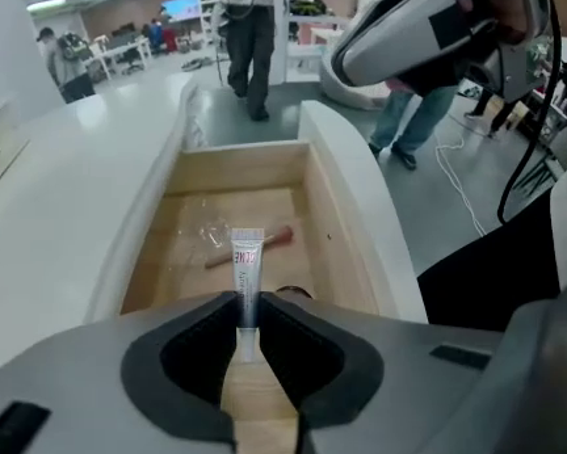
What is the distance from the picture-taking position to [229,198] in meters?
0.293

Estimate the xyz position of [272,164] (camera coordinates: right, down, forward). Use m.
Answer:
(-0.014, -0.089, 0.273)

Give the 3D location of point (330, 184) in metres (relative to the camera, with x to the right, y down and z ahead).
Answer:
(0.051, -0.045, 0.211)

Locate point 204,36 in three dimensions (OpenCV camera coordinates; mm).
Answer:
(-1661, -4362, 3011)

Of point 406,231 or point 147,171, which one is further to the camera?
point 406,231

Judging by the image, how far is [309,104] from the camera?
26.5cm

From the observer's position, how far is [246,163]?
264mm

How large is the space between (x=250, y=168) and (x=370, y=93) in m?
1.958

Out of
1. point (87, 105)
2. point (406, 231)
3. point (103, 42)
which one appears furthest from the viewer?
point (103, 42)

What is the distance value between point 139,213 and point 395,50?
185 mm

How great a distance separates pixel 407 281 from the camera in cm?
13.8

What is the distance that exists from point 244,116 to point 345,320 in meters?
2.083

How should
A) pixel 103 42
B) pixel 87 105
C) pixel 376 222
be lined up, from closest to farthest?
1. pixel 376 222
2. pixel 87 105
3. pixel 103 42

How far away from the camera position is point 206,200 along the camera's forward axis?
28.9 cm

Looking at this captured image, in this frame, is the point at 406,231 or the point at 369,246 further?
the point at 406,231

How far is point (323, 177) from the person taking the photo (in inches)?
8.65

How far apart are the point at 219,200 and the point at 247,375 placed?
233mm

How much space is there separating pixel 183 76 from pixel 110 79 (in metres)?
5.275

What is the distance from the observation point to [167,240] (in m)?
0.248

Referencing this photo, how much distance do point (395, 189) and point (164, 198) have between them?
154.9 cm

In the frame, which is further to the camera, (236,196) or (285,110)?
(285,110)

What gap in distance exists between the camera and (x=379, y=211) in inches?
6.50

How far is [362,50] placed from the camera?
77 mm
